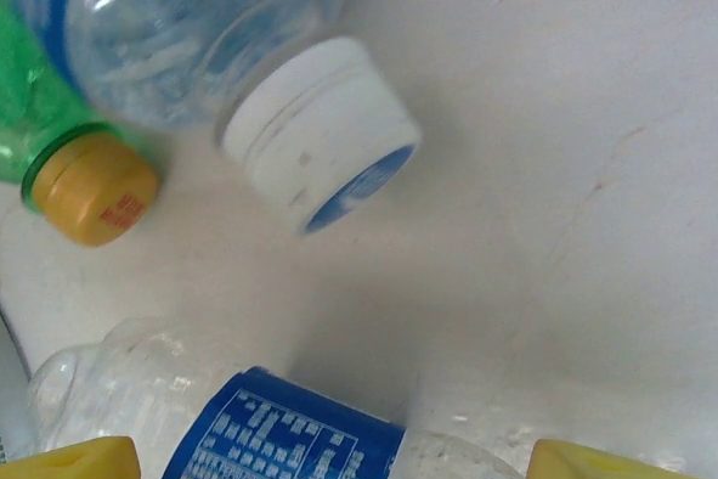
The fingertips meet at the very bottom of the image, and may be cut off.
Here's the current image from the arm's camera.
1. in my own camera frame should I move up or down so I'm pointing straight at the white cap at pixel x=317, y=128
up
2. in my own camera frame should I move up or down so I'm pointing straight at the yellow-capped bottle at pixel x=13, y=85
up
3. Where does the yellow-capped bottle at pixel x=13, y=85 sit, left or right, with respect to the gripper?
left
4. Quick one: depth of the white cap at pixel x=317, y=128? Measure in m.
0.078
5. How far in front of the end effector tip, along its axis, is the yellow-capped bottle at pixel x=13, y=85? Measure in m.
0.059
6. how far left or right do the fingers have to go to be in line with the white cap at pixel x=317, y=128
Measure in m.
0.003 to the left
